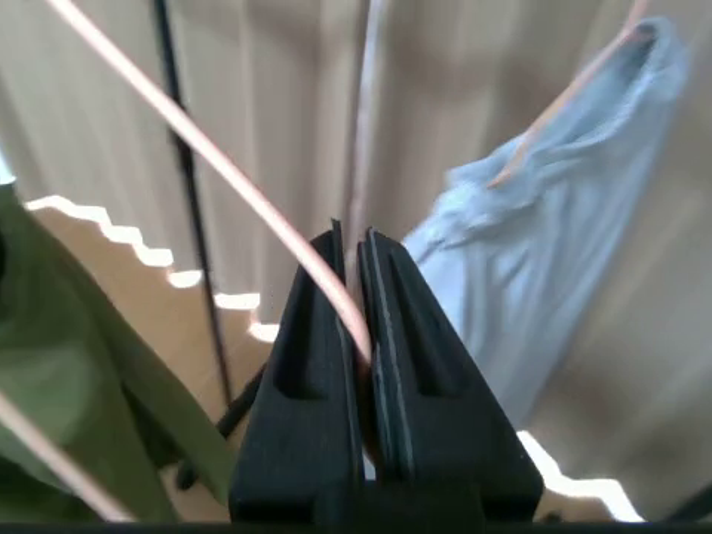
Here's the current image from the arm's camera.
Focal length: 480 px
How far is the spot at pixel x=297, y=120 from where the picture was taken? roughly 76.0 cm
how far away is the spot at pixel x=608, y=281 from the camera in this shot roughly 75.9 cm
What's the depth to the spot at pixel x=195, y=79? roughly 78.9 cm
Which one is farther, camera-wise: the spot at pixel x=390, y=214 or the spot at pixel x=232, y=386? the spot at pixel x=232, y=386
